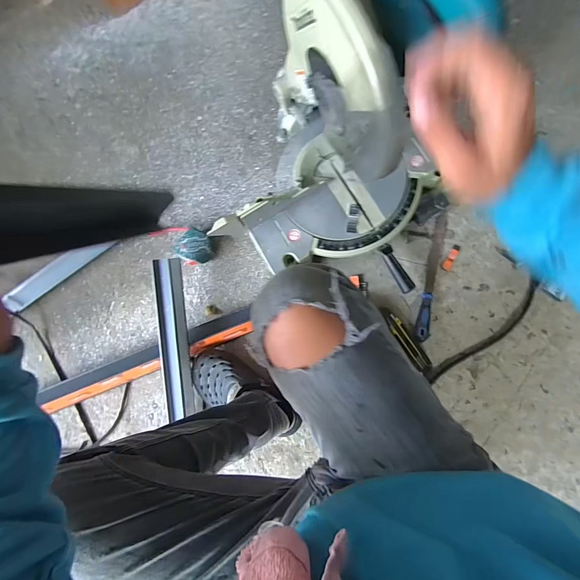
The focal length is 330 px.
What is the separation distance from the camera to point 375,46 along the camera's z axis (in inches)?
13.29

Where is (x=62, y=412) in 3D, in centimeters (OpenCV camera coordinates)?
(-55.9, 30.0, 81.4)

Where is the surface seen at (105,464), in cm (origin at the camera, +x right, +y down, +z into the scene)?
(-22.9, 21.6, 41.2)

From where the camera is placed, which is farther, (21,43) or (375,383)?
(21,43)

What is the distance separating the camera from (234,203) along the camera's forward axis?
826mm

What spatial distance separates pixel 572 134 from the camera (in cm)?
73.0

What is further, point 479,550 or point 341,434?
point 341,434

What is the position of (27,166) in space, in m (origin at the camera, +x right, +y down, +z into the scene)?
(-0.708, -0.331, 0.893)

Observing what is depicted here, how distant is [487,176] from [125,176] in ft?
2.88

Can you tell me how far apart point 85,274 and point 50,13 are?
770 millimetres

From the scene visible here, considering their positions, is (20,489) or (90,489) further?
(90,489)

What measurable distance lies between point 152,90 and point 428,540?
1067 mm

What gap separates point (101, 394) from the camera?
0.81m

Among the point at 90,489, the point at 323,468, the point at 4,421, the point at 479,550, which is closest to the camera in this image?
the point at 479,550

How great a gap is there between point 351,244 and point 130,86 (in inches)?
29.03

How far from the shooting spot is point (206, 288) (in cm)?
80.9

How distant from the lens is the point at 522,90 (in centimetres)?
20.7

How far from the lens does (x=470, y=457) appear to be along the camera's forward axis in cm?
37.3

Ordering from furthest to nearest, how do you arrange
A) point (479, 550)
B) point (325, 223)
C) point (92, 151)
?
point (92, 151) → point (325, 223) → point (479, 550)

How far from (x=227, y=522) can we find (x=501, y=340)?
0.64 meters

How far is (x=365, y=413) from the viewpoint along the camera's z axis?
337 mm

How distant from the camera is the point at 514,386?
0.70m

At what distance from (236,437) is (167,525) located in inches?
7.77
